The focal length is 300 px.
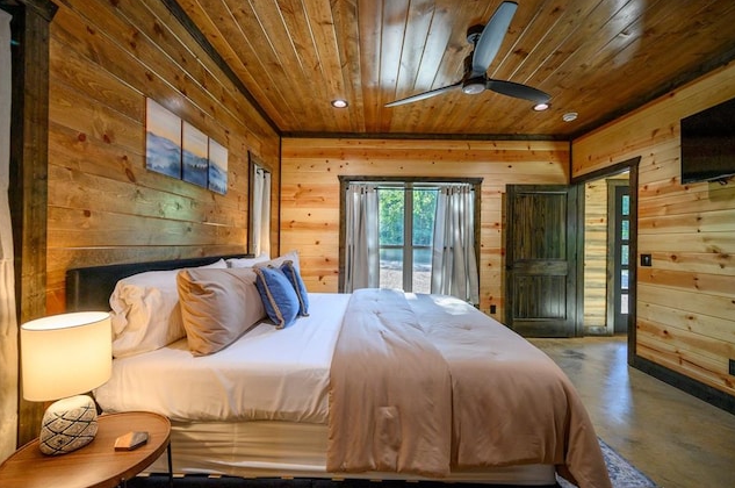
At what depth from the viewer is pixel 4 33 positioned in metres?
1.05

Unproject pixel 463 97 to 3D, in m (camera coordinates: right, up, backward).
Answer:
(0.96, 1.47, -3.04)

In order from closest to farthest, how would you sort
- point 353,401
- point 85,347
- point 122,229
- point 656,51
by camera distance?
point 85,347 → point 353,401 → point 122,229 → point 656,51

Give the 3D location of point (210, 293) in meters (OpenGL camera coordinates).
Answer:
(-0.78, -0.25, -1.51)

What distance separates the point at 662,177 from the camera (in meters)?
2.79

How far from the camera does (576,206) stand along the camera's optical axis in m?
3.91

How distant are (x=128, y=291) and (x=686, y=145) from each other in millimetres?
3966

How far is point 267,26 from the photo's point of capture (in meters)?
2.04

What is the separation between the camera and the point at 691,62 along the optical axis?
2389 millimetres

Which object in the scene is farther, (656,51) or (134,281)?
(656,51)

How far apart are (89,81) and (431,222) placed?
3581mm

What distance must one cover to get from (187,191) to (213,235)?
457 mm

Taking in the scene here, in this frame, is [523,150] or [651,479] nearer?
[651,479]

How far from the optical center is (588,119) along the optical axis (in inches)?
138

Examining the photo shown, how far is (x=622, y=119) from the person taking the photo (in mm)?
3238

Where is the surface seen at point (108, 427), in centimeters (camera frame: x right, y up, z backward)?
(-100, -70, -117)

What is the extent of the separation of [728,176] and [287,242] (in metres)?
4.17

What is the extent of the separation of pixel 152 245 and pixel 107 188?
1.31ft

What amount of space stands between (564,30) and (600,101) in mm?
1470

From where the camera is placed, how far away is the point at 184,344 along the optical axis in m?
1.56

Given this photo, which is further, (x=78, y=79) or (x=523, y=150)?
(x=523, y=150)

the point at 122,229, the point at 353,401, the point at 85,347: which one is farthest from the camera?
the point at 122,229

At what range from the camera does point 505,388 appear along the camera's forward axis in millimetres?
1316
